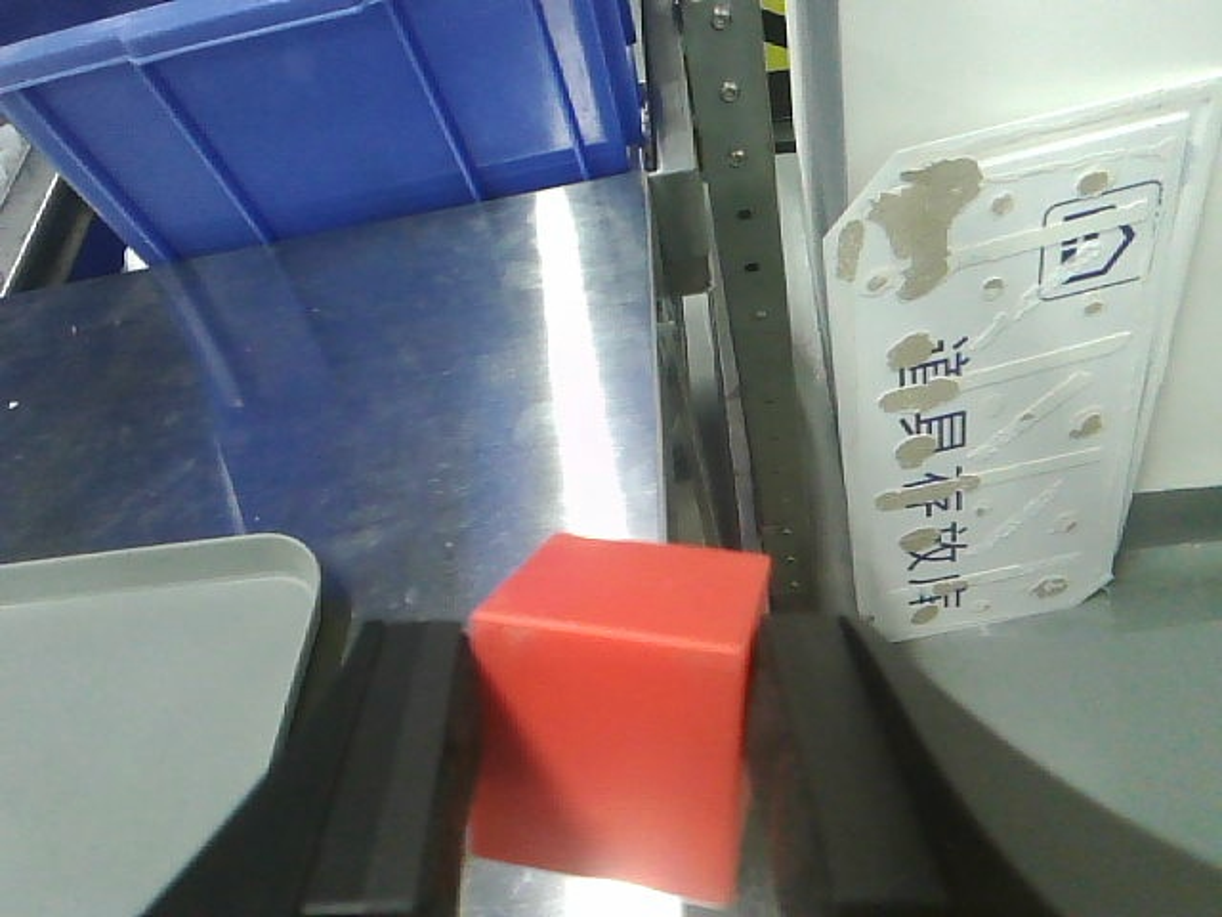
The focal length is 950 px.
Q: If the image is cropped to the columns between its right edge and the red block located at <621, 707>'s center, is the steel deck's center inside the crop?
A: no
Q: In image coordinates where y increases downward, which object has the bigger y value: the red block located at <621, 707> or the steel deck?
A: the red block
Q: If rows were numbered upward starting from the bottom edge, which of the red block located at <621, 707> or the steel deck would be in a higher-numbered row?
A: the steel deck
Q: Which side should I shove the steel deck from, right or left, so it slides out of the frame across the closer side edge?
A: right
